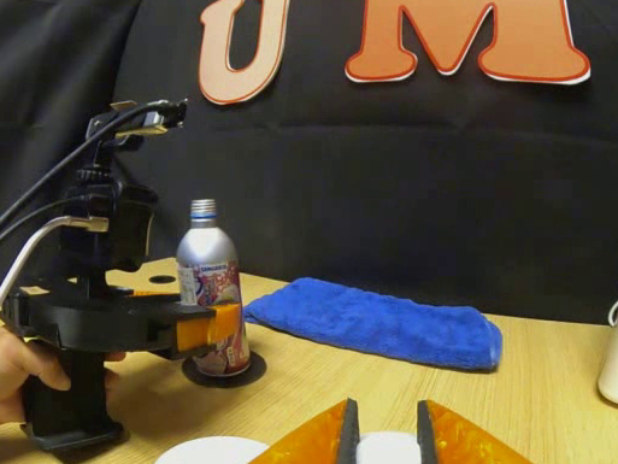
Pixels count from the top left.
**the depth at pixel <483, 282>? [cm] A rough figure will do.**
52 centimetres

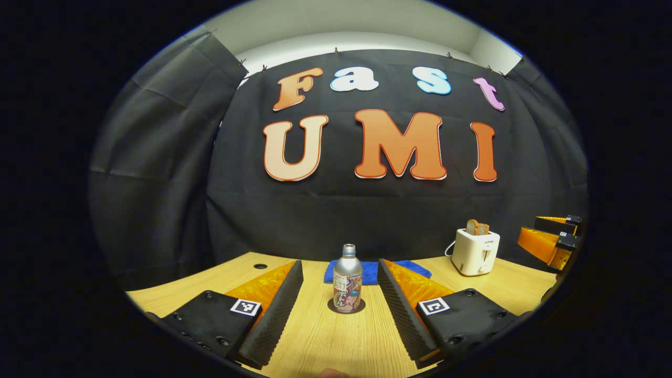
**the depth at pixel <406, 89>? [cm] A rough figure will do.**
60 centimetres

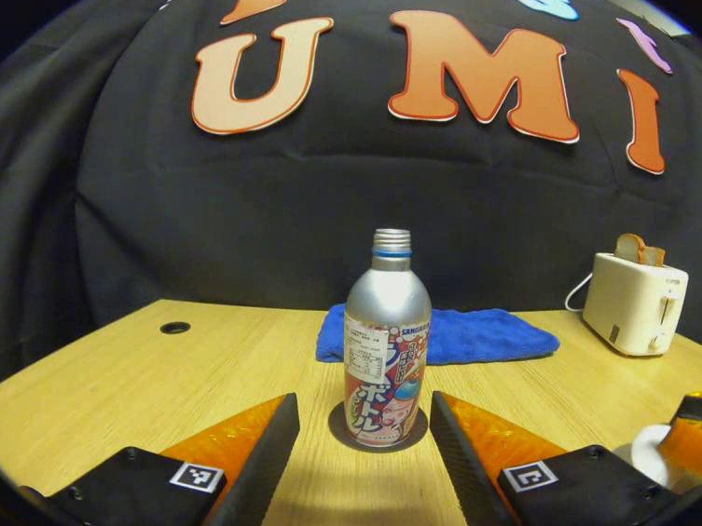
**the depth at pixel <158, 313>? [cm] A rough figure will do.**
50 centimetres

